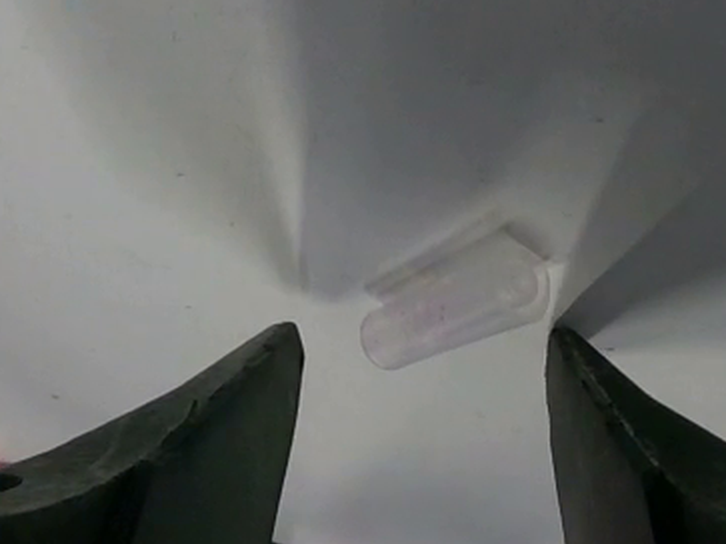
### Which has more distance from the camera: the surface at (21, 65) or the surface at (557, 63)? Use a full sentence.
In terms of distance to the camera, between the surface at (557, 63) and the surface at (21, 65) the larger belongs to the surface at (21, 65).

### Locate the table and estimate the distance from the camera (cm). Write NOT_FOUND for anything that's not in the picture.
(35, 173), 14.2 centimetres

### So how far is the surface at (283, 281) from the surface at (457, 223)? Use a full sentence.
The vector from the surface at (283, 281) to the surface at (457, 223) has a length of 4.4 centimetres.

